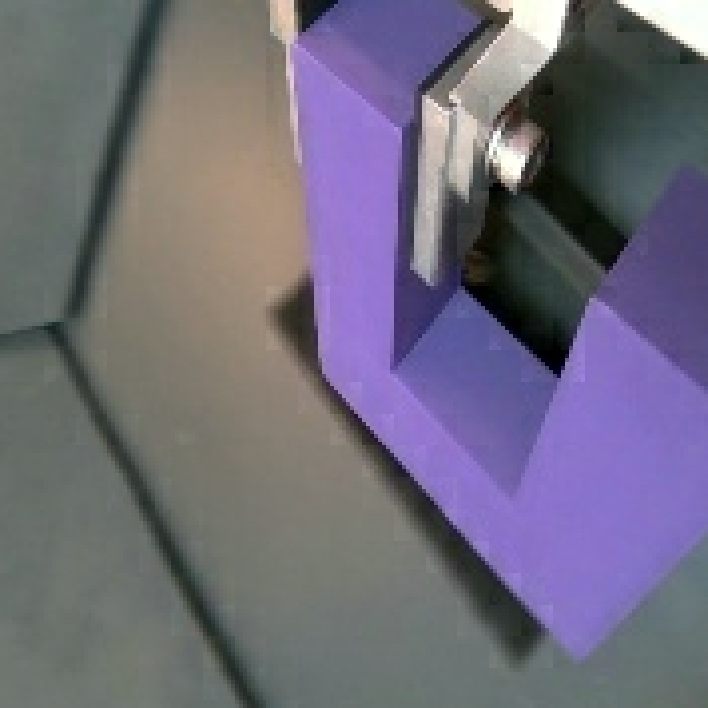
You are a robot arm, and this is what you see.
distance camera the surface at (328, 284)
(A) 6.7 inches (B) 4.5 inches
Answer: A
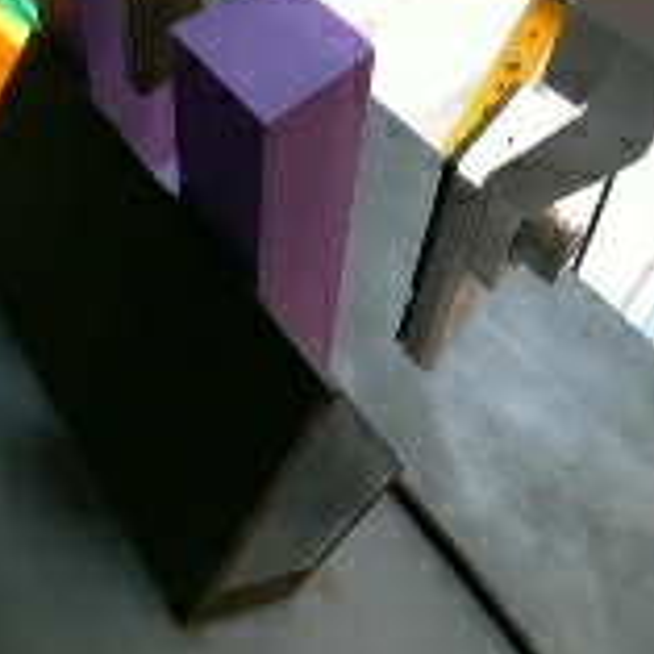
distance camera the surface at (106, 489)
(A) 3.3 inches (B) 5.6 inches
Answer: B
